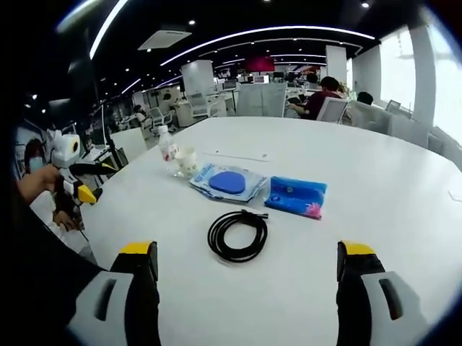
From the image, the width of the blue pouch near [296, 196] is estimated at 7.9 cm.
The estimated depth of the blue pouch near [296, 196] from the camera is 34.2 cm.
